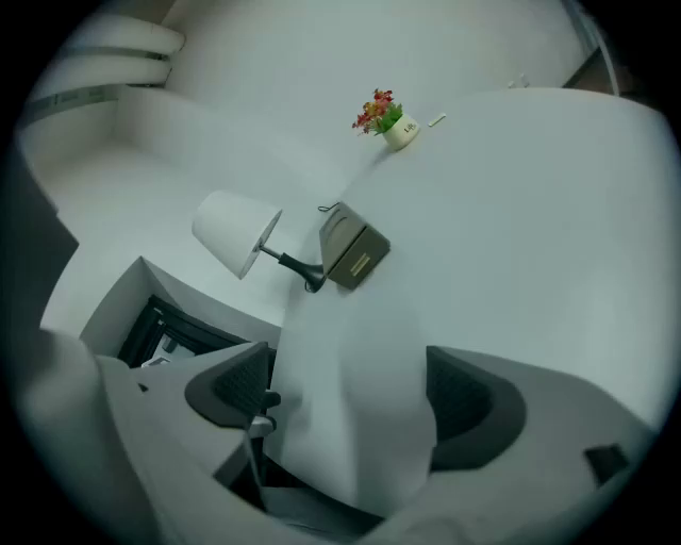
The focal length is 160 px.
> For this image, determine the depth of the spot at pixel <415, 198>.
27.8 centimetres
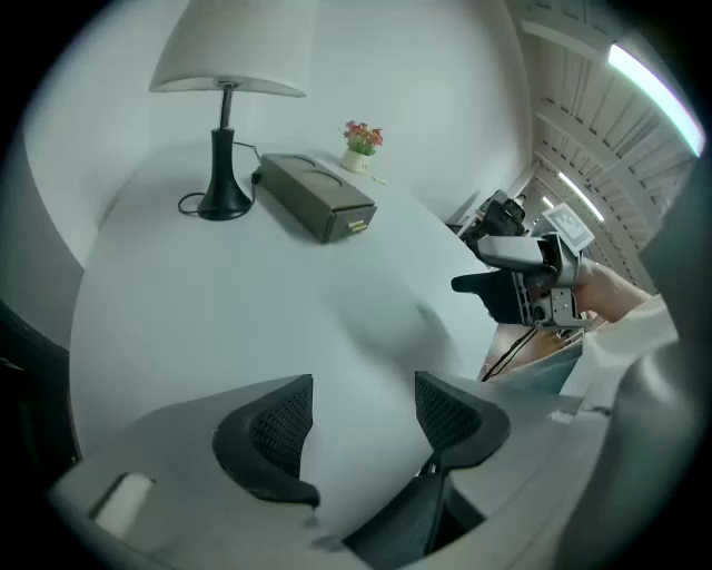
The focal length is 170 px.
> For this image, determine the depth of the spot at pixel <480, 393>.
6.5 centimetres
